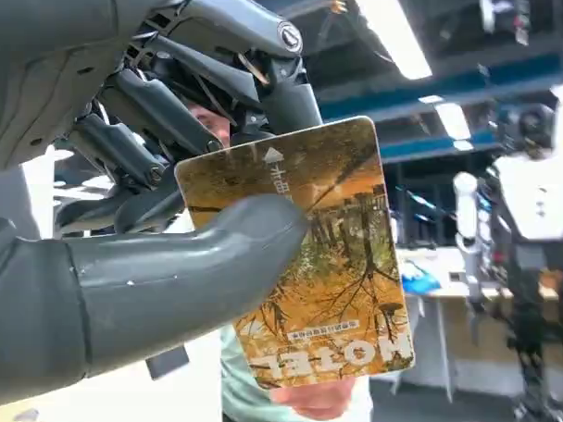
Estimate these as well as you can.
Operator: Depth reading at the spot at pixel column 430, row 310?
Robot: 227.4 centimetres
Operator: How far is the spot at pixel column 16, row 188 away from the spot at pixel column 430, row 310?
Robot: 222.7 centimetres
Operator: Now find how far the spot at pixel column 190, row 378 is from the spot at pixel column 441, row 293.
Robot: 197.4 centimetres
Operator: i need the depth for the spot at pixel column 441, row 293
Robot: 222.0 centimetres
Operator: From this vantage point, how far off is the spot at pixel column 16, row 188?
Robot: 47.8 centimetres
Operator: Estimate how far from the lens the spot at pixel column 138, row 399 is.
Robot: 47.5 centimetres
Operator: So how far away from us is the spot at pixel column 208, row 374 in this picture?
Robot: 57.7 centimetres
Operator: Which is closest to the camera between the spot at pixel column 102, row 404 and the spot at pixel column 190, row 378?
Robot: the spot at pixel column 102, row 404
